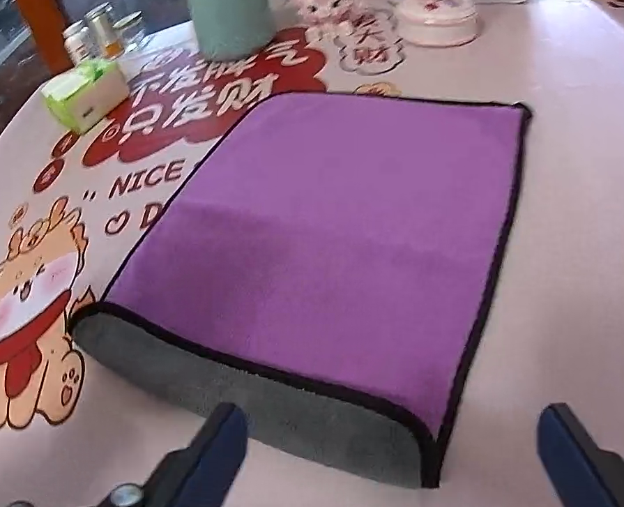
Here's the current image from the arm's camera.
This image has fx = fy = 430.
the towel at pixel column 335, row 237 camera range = 0.32 meters
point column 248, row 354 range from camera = 0.27 meters
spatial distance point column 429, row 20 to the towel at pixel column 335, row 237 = 0.32 meters
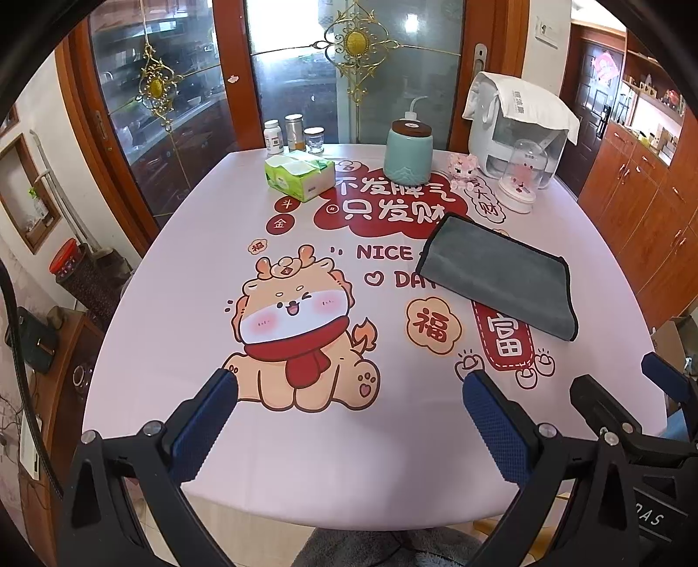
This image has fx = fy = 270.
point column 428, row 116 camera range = 0.67 meters
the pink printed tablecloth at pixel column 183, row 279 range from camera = 0.42 meters
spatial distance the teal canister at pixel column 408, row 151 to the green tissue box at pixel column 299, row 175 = 0.23 meters
